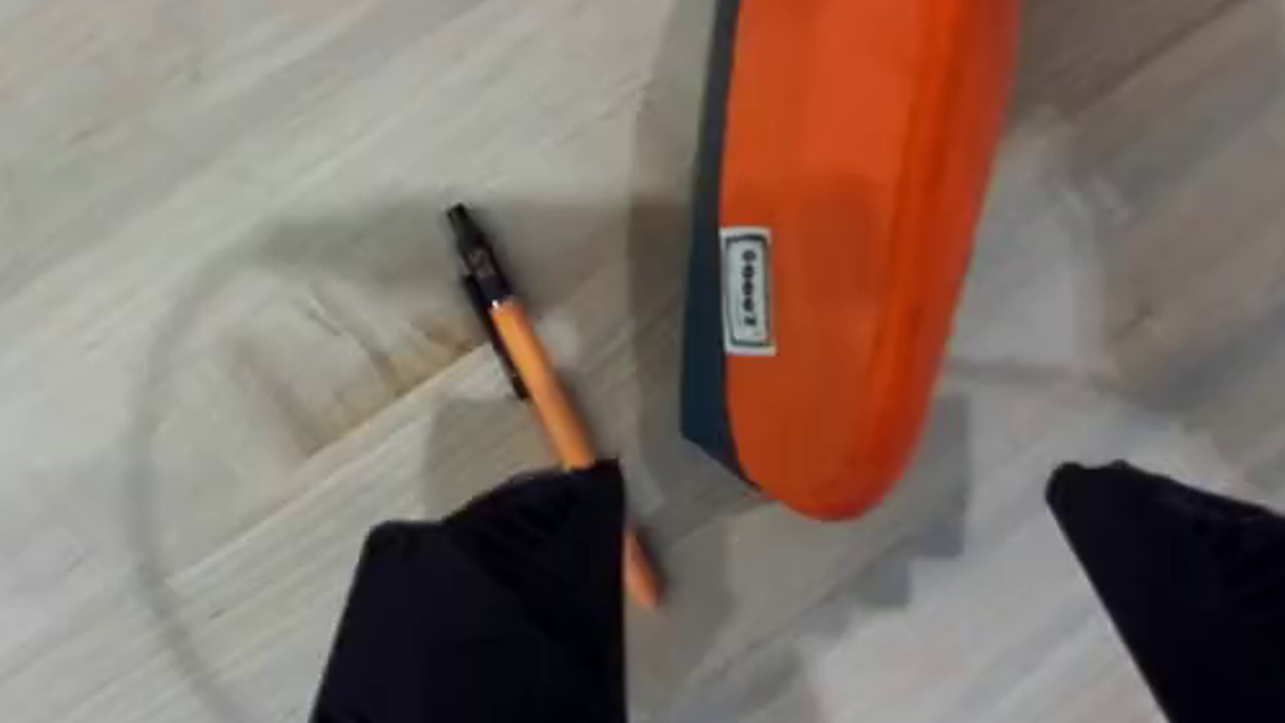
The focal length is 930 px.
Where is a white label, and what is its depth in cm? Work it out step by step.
Pixel: (747, 242)
Edge pixels: (745, 228), (750, 354)
Apparent size = sqrt((750 - 745)^2 + (354 - 228)^2) = 126 px
Actual size: about 3.6 cm
Distance = focal length * actual size / apparent size = 930 * 3.6 / 126 = 26.6 cm
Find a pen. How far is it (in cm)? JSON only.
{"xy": [514, 339], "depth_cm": 29.7}
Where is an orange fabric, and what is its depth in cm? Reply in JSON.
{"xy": [878, 24], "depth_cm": 22.5}
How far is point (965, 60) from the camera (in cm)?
23.6
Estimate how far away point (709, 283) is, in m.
0.302
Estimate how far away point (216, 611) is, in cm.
30.0
